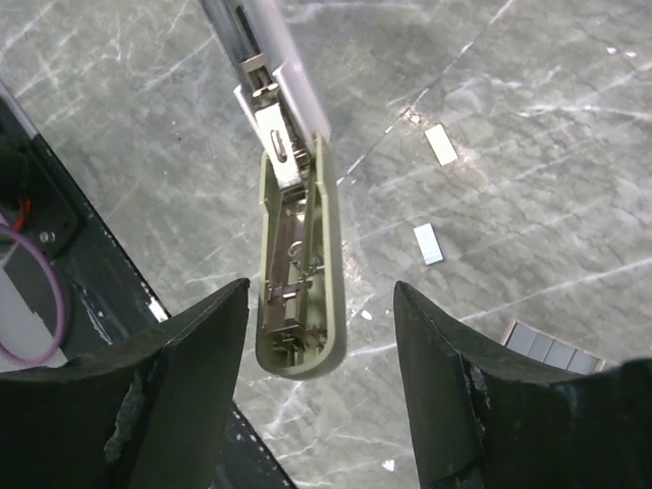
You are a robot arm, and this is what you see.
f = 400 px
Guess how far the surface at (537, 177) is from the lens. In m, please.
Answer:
0.253 m
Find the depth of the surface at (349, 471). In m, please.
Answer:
0.291 m
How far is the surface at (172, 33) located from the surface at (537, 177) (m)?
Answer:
0.322 m
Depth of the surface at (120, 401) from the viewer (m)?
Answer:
0.063 m
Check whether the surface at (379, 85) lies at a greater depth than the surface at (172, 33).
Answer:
no
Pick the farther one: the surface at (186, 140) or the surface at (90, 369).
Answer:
the surface at (186, 140)
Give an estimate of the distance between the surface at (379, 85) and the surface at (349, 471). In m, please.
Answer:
0.281 m
